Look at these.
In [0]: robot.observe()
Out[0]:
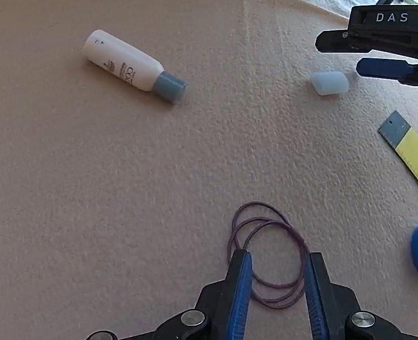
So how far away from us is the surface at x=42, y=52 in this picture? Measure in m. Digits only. 0.180
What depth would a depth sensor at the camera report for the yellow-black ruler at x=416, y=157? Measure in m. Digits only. 0.239
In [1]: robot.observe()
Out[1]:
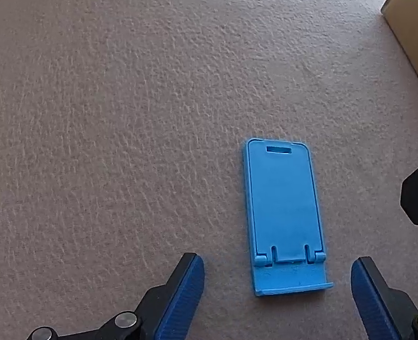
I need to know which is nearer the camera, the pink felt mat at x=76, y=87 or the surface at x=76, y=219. surface at x=76, y=219
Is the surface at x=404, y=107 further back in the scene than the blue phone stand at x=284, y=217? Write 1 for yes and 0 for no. 1
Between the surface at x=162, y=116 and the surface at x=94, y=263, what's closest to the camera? surface at x=94, y=263
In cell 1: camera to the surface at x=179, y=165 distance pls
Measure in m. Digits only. 0.146
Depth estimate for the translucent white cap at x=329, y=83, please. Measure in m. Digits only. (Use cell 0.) 0.229
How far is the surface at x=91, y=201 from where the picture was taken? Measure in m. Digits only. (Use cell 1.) 0.132
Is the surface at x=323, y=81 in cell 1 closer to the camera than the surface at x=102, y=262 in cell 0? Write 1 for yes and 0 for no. 0
